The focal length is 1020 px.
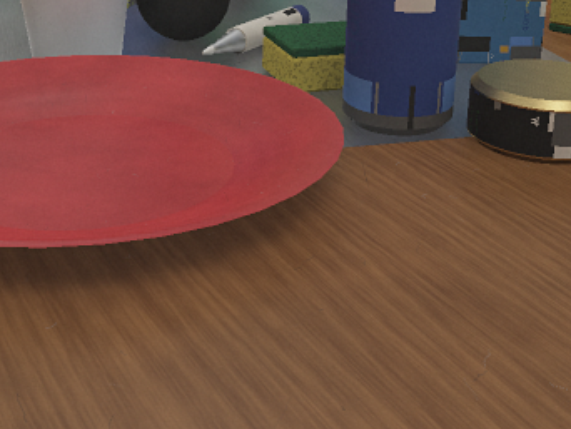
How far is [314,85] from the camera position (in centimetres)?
62.6

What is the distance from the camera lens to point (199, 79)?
1.935 feet

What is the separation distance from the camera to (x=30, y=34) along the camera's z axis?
0.66 m

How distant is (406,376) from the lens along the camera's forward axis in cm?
35.3

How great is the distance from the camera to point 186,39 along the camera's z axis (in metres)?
0.72

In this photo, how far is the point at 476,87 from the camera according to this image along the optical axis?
1.782 ft

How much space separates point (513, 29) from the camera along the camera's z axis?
27.01 inches
